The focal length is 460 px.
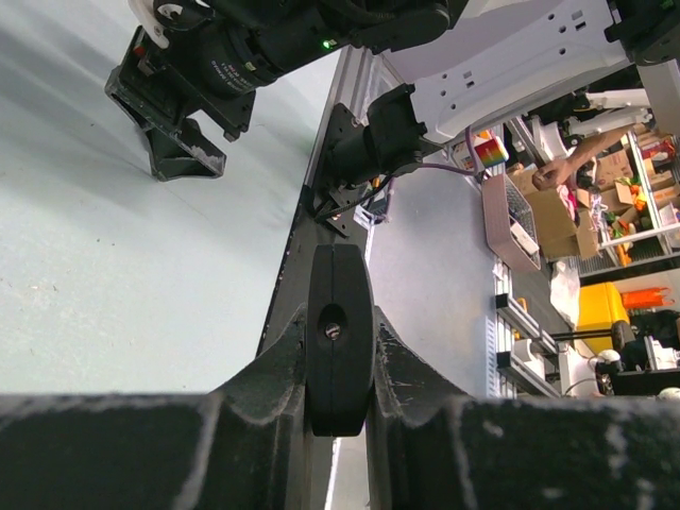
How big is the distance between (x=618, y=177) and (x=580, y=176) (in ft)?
2.188

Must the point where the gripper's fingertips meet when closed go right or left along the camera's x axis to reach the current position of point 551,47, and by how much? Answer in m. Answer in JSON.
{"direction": "right", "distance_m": 0.191}

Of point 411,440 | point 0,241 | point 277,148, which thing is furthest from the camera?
point 277,148

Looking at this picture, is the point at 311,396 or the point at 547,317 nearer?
the point at 311,396

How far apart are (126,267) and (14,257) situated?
0.075m

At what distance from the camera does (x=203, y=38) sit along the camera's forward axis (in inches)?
12.39

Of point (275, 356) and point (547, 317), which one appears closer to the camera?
point (275, 356)

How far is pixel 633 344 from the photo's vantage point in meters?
2.251

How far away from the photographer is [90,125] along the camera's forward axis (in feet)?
1.228

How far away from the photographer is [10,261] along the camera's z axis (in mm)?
307

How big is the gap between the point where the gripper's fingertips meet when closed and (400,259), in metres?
0.529

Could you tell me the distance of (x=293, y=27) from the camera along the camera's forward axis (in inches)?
11.22

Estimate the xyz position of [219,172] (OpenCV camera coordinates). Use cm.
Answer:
(-9.8, -6.7, 37.2)

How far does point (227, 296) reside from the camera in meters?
0.429

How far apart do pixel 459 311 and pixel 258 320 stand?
1.388ft

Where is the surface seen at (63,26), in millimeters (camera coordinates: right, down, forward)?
(-230, -190, 381)

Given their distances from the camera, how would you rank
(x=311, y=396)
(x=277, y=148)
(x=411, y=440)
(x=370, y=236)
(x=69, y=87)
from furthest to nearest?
(x=370, y=236)
(x=277, y=148)
(x=69, y=87)
(x=311, y=396)
(x=411, y=440)

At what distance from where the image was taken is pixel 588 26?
388 mm

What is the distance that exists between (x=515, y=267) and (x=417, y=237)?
1.251 ft

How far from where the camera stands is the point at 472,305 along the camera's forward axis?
31.80 inches

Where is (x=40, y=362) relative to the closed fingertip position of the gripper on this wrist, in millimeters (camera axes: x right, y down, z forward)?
(-199, 52, 154)

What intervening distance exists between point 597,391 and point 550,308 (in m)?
2.963

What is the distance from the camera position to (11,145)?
0.326m

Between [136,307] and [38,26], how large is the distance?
0.237m

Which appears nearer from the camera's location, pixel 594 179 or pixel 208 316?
pixel 208 316

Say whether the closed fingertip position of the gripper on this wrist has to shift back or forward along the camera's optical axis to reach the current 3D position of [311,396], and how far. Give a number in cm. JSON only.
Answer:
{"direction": "back", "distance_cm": 6.0}

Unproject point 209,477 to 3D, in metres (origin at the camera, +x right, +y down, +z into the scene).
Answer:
(-0.011, 0.018, 0.038)
